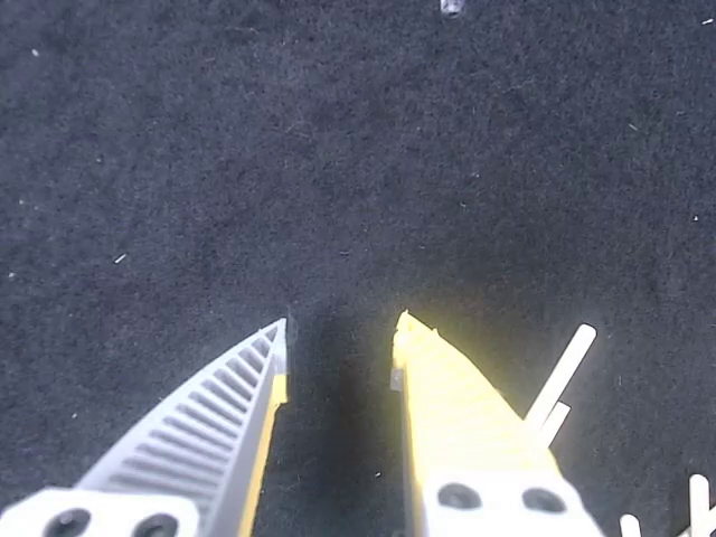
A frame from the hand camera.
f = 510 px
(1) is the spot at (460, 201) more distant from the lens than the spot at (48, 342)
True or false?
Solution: True
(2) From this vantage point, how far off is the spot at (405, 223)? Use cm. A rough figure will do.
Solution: About 15 centimeters
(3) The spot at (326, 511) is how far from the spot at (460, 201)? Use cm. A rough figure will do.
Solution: About 10 centimeters
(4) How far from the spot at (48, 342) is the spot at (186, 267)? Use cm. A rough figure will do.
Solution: About 4 centimeters
